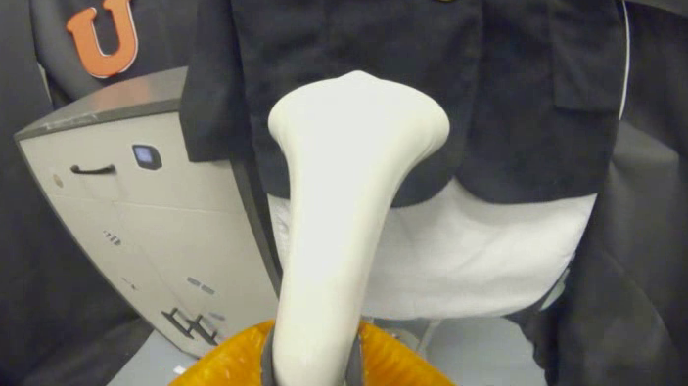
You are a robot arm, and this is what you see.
**Could you estimate how far the grey cabinet seen at 140,220 is from the camera, in cm? Format: JSON**
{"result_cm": 42.9}

**Say the depth of the white underlayer seen at 482,249. I need it in cm. Format: JSON**
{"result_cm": 30.9}

**For this image, determine the depth of the black jacket seen at 365,15. I need it in cm. Format: JSON**
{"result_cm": 20.4}

**Camera-wise, the point at 128,194 or the point at 179,42, which is closer? Format: JSON**
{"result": "point at 128,194"}

**Does the point at 54,121 sit beyond the 20 cm mark from the camera? Format: JSON**
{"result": true}

**Which of the point at 482,253 or the point at 463,160 is the shorter distance from the camera? Format: JSON**
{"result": "point at 463,160"}

